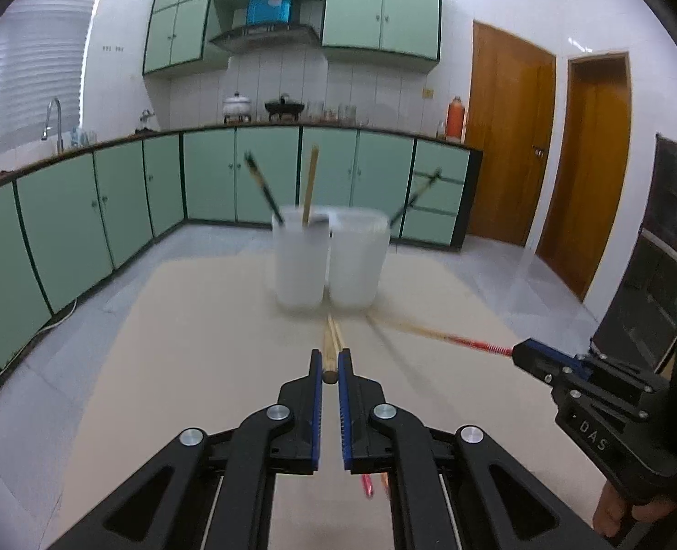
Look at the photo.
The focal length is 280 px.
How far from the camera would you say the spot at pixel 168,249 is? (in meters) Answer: 1.630 m.
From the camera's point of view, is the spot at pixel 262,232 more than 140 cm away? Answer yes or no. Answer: Yes.
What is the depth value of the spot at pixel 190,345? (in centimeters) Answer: 29.7 cm.
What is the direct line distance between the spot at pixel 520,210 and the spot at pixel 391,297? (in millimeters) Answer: 2527 mm.
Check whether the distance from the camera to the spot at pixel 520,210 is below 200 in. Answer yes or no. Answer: Yes.
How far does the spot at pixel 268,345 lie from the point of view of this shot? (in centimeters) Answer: 31.7 cm.
